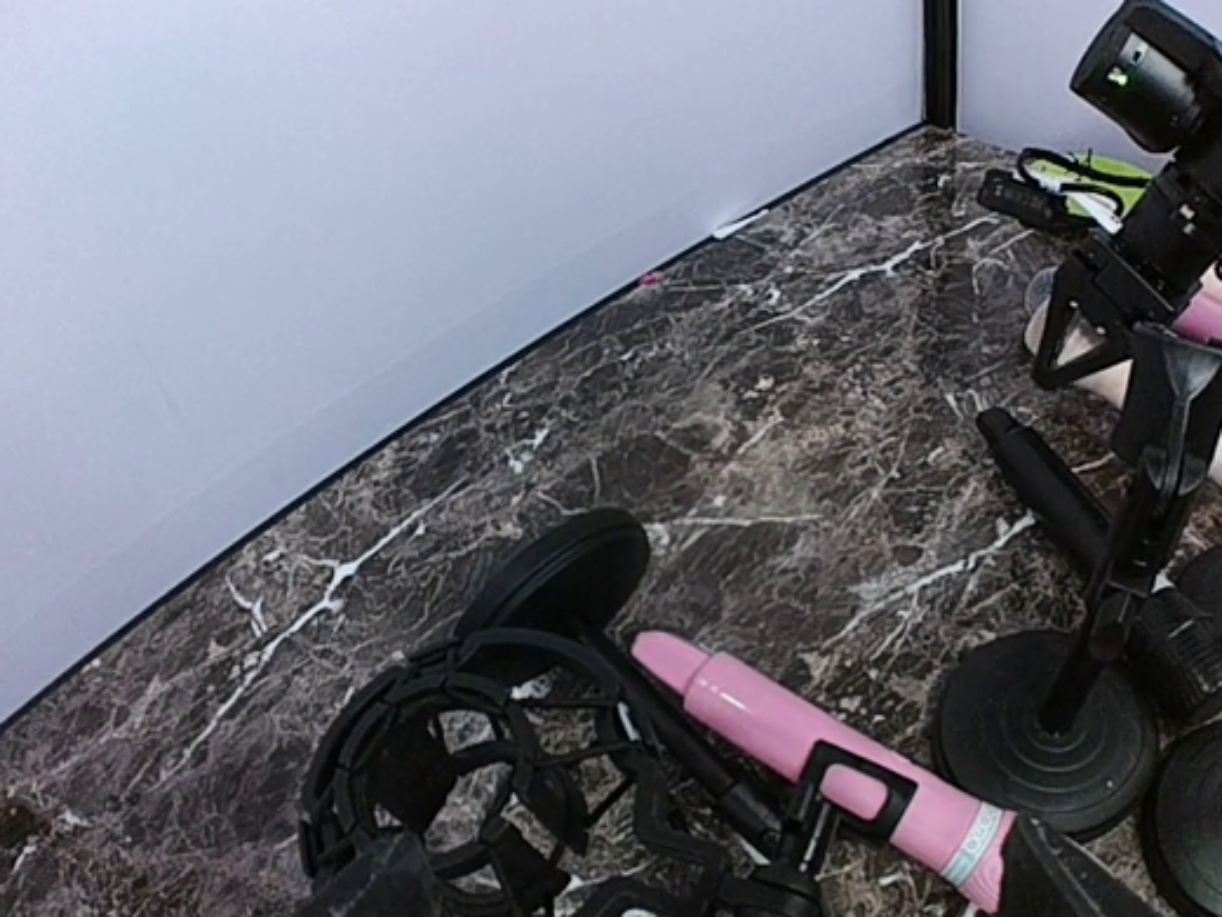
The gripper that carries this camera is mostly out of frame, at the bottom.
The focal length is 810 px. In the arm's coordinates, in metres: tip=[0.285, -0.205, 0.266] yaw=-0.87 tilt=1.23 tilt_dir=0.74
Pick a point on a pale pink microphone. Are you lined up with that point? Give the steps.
Pale pink microphone: pixel (948, 828)
Going straight down, the gripper lands: below the picture
Error right in the picture ≈ 0.068 m
Error up in the picture ≈ 0.075 m
Picture right, in the arm's axes = (cos(yaw), sin(yaw)) = (cos(-0.87), sin(-0.87)) = (0.645, -0.764)
Picture up, in the arm's axes = (-sin(yaw), cos(yaw)) = (0.764, 0.645)
Move = error right * picture right + error up * picture up = 0.068 * (0.645, -0.764) + 0.075 * (0.764, 0.645) = (0.101, -0.004) m
Goal = tip + move = (0.285, -0.205) + (0.101, -0.004) = (0.386, -0.209) m
Length of the move = sqrt(0.101^2 + (-0.004)^2) = 0.101 m
Lined up (within 0.02 m)? 0.101 >= 0.02, so no
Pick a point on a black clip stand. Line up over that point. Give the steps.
Black clip stand: pixel (1063, 755)
Going straight down, the gripper lands: below the picture
Error right in the picture ≈ 0.130 m
Error up in the picture ≈ 0.108 m
Picture right, in the arm's axes = (cos(yaw), sin(yaw)) = (cos(-0.87), sin(-0.87)) = (0.645, -0.764)
Picture up, in the arm's axes = (-sin(yaw), cos(yaw)) = (0.764, 0.645)
Move = error right * picture right + error up * picture up = 0.130 * (0.645, -0.764) + 0.108 * (0.764, 0.645) = (0.166, -0.030) m
Goal = tip + move = (0.285, -0.205) + (0.166, -0.030) = (0.451, -0.235) m
Length of the move = sqrt(0.166^2 + (-0.030)^2) = 0.169 m
Lined up to begin with (within 0.02 m)? 0.169 >= 0.02, so no
